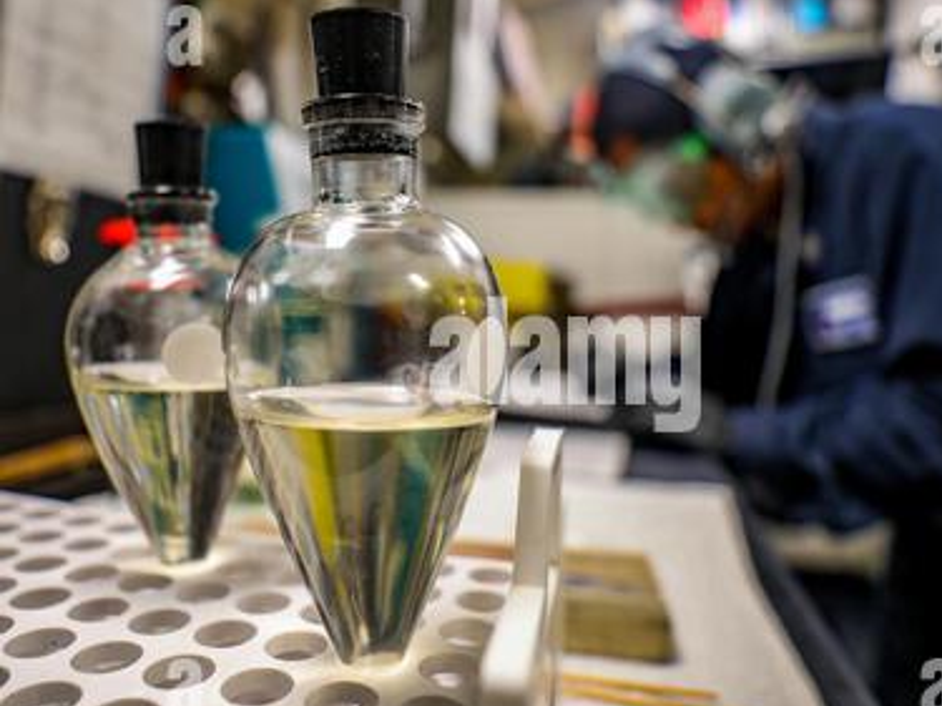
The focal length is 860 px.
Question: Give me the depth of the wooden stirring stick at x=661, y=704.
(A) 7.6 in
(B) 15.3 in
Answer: (B) 15.3 in

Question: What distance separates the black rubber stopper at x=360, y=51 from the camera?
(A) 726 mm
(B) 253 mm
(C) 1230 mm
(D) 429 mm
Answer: (B) 253 mm

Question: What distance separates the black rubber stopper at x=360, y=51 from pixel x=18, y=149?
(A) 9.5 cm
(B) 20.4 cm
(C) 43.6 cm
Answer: (C) 43.6 cm

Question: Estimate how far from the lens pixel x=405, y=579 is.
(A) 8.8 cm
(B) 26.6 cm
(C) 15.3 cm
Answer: (B) 26.6 cm

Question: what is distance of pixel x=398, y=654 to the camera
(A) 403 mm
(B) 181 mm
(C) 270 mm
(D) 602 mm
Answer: (C) 270 mm

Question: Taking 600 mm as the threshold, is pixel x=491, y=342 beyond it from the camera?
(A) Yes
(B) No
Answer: (B) No

